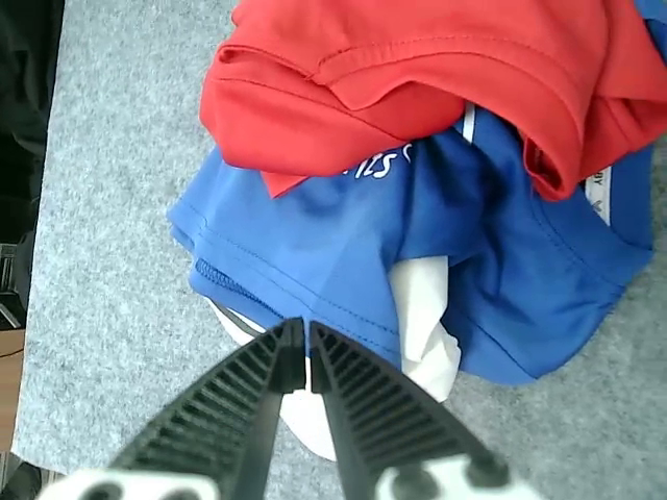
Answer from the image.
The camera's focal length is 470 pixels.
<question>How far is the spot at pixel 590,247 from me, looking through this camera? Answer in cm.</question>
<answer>around 22.3cm</answer>
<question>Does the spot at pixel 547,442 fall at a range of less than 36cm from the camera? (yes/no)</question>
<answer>yes</answer>
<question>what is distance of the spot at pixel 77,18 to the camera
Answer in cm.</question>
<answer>around 38.9cm</answer>
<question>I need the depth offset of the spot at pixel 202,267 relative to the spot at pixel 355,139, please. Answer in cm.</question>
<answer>around 6.3cm</answer>
